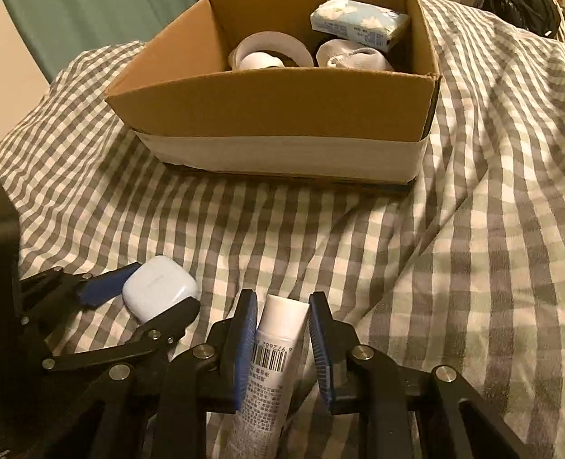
1. depth from camera for the spot at (374, 418)
Tell me briefly.
Its depth is about 5.1 cm.
2. depth from camera for the tissue pack located at (358, 22)
Tell me briefly.
Its depth is about 16.7 cm.
3. depth from camera for the cardboard box located at (283, 104)
Tell me briefly.
Its depth is about 13.3 cm.
4. depth from camera for the white tube located at (269, 380)
Tell me briefly.
Its depth is about 10.0 cm.
5. depth from camera for the tape roll located at (273, 45)
Tell me briefly.
Its depth is about 23.6 cm.
6. depth from camera for the checked bedspread located at (509, 262)
Tell me briefly.
Its depth is about 8.8 cm.
7. How far from the camera would you say the spot at (58, 155) is? Tell me briefly.
22.1 cm.
